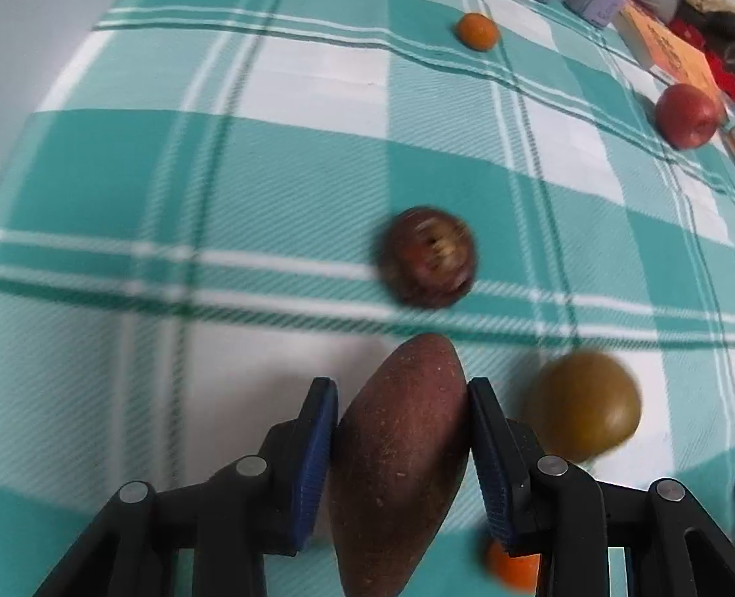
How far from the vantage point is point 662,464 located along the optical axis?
0.168 m

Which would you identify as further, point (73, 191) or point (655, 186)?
point (655, 186)

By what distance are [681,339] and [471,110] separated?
0.201 metres

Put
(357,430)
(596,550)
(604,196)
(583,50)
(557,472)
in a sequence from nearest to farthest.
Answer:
(596,550) → (557,472) → (357,430) → (604,196) → (583,50)

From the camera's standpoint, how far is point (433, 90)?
8.54 inches

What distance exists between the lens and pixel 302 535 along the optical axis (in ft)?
0.216

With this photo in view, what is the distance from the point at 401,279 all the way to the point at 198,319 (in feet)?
0.254

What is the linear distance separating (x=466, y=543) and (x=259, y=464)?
10.4 cm

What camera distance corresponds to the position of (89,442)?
0.375 feet

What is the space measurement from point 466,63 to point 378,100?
0.290 feet

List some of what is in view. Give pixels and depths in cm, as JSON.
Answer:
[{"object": "red apple", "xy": [688, 115], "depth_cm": 25.8}, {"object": "reddish-brown sweet potato", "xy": [398, 475], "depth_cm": 9.4}, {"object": "brown pear", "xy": [585, 406], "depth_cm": 12.5}, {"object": "dark mangosteen", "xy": [428, 266], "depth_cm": 14.9}, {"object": "partly hidden tangerine", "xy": [512, 567], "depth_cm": 11.6}]

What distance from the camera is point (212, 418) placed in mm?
130

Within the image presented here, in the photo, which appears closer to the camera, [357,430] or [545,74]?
[357,430]

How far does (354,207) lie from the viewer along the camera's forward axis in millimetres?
174

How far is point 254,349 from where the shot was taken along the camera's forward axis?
5.62 inches

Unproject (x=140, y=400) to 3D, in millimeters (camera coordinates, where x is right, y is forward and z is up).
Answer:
(-81, 125, -37)

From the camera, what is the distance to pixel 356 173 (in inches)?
7.10

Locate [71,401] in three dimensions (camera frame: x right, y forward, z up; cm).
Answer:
(-11.0, 11.7, -3.8)
